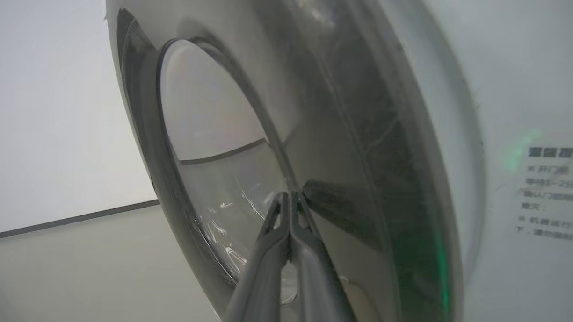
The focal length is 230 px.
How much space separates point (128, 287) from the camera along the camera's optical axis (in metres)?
0.759

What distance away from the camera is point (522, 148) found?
9.1 cm

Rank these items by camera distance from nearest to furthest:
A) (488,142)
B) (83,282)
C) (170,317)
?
(488,142)
(170,317)
(83,282)

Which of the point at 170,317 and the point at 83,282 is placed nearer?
the point at 170,317

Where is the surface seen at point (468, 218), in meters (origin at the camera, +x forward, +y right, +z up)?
(0.117, 0.094, -0.030)

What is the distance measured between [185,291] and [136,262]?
0.326 metres

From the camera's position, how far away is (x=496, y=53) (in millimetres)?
86

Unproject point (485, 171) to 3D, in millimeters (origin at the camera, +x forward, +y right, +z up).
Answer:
(103, 91, -5)

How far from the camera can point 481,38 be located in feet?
0.286

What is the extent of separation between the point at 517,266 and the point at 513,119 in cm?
7.1

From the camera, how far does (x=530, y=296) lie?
105 mm

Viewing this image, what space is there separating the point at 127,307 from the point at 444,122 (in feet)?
3.054

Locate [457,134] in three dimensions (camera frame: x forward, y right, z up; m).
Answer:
(0.110, 0.082, 0.013)

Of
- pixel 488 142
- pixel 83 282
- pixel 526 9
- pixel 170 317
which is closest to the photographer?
pixel 526 9

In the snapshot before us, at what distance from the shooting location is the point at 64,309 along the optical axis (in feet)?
2.195

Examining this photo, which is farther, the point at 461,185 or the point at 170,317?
the point at 170,317

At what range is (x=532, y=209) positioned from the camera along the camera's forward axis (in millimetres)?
95

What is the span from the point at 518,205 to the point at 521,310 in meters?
0.060

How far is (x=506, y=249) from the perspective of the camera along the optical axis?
0.349 ft

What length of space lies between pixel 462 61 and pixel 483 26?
0.014 metres

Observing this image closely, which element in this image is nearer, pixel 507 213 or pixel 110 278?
pixel 507 213

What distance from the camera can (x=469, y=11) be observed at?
3.41 inches

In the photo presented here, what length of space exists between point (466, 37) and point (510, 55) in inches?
0.67
